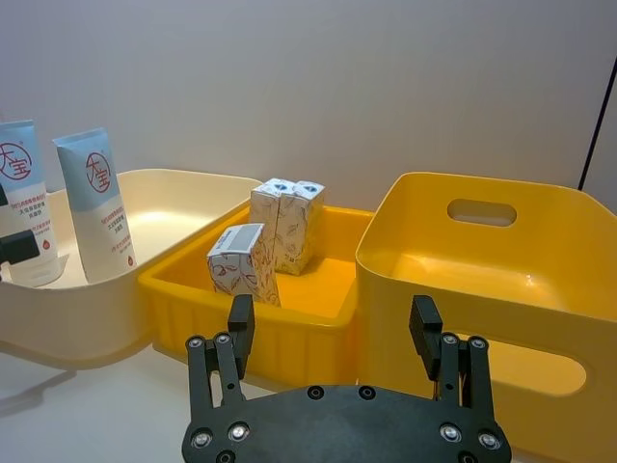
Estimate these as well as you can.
| depth at the spot at x=350, y=85 (inches) | 18.7 |
| farthest of the spot at x=467, y=226 and the spot at x=582, y=445 | spot at x=467, y=226 |
| farther from lens, the spot at x=308, y=37 or the spot at x=488, y=306 | spot at x=308, y=37 |
